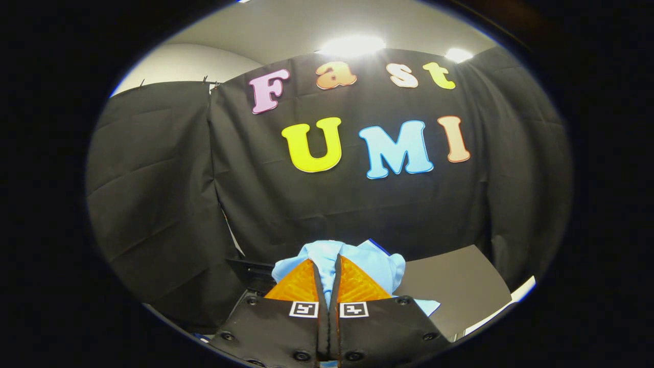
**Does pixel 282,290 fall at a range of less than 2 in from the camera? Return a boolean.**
false

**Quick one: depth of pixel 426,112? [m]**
Close to 0.711 m.

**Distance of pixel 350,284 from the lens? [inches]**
3.6 in, roughly.

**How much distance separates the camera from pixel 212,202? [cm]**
80.0 cm or so.

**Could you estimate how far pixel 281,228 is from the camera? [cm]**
I'd estimate 96.3 cm.

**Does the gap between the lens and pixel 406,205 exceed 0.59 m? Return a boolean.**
true

